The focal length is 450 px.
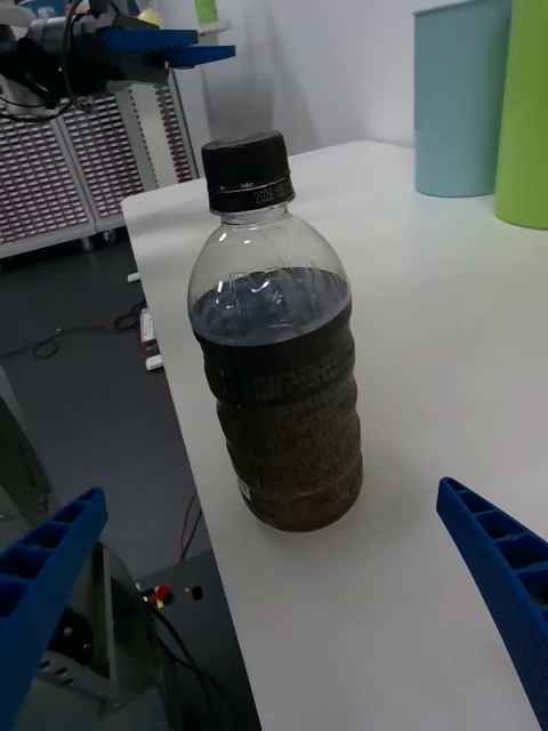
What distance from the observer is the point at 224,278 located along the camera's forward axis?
0.16 meters

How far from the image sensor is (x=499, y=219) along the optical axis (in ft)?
1.78

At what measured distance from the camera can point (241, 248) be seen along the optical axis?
0.16m

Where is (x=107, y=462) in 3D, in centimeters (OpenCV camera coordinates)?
(-53.5, 30.9, 148.5)

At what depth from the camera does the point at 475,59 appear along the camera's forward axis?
0.53 m

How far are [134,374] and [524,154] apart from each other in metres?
1.70

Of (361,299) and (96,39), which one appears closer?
(361,299)

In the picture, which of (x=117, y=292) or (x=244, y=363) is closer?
(x=244, y=363)

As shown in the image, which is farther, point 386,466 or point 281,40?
point 281,40

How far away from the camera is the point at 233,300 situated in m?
0.16

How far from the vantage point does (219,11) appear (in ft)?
5.79

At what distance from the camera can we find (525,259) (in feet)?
1.46

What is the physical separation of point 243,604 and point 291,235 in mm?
164

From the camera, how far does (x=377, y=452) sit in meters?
0.27

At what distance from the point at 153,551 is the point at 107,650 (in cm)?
76.4

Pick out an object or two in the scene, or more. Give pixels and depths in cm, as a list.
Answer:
- upright PET bottle (277, 344): 16.4 cm

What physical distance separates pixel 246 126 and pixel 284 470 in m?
2.08

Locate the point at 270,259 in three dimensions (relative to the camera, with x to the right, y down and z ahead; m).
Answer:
(0.000, -0.039, 0.161)
